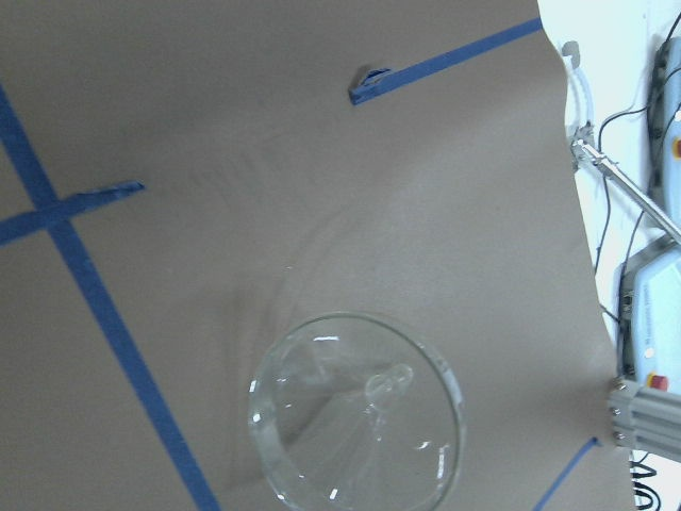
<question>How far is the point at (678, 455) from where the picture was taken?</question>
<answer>Somewhere near 45.9 centimetres.</answer>
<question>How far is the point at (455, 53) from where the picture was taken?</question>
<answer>Somewhere near 35.4 centimetres.</answer>
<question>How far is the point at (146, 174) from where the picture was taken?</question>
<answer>Somewhere near 23.6 centimetres.</answer>
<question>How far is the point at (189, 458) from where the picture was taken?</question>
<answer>Somewhere near 25.3 centimetres.</answer>
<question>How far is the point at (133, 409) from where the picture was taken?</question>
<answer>Somewhere near 23.6 centimetres.</answer>
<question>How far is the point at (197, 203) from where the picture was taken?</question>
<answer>Somewhere near 25.1 centimetres.</answer>
